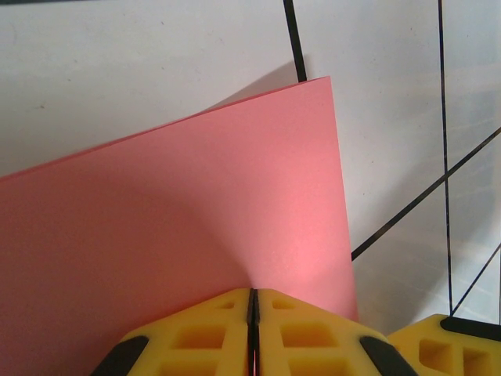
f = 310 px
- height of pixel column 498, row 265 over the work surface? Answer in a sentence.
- Its height is 0.0 inches.
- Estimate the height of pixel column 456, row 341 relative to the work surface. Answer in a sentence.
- Its height is 1.4 inches.
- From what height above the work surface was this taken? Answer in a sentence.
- The camera is at 2.8 inches.
